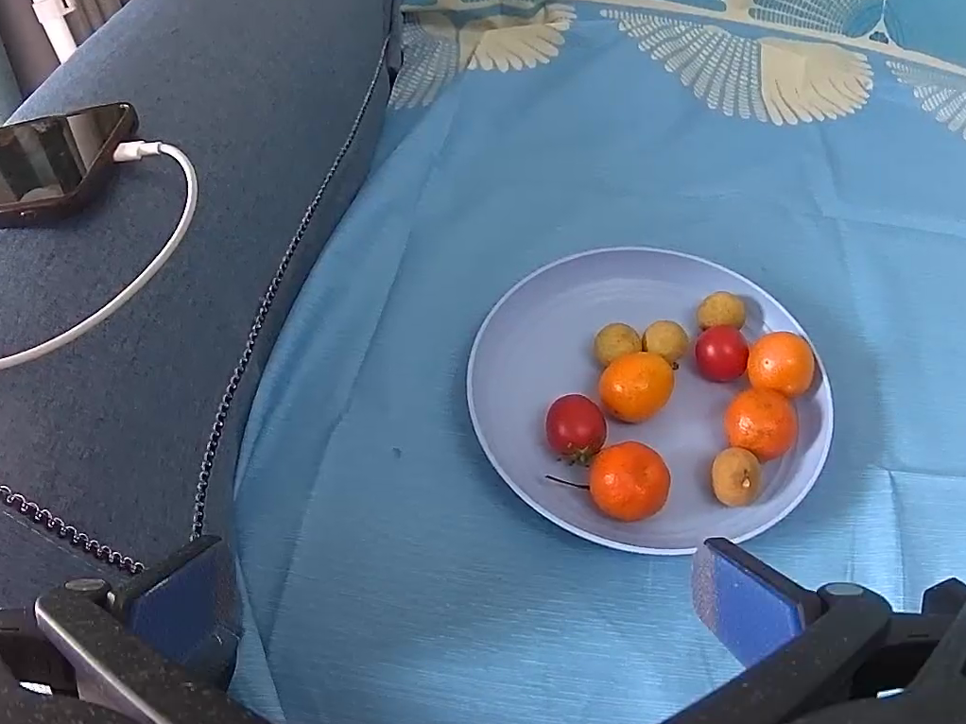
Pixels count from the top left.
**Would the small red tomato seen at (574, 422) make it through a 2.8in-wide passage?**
Yes.

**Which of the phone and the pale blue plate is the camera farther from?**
pale blue plate

